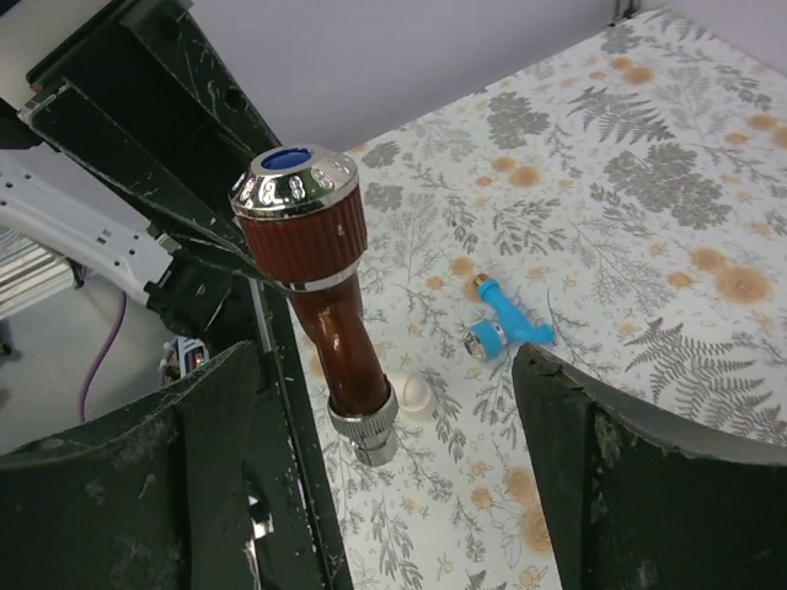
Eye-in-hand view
Operator: Suppose the frame were flipped horizontally; would the reddish-brown faucet seen at (296, 197) then be leftward of the blue faucet seen at (487, 337)?
(a) yes
(b) no
Robot: b
Operator: If you stuck a marker halfway between the blue faucet seen at (487, 337) and the reddish-brown faucet seen at (296, 197), which side of the marker would the reddish-brown faucet seen at (296, 197) be on, right or left?
(a) right
(b) left
Robot: b
Operator: Would a student be correct in claiming the camera is closer to the blue faucet seen at (487, 337) than to the reddish-brown faucet seen at (296, 197)?
(a) no
(b) yes
Robot: a
Operator: Suppose a depth sensor's output is colored so far things are bright and near things are dark. Which of the blue faucet seen at (487, 337) or the reddish-brown faucet seen at (296, 197) shows up brighter?
(a) the reddish-brown faucet
(b) the blue faucet
Robot: b
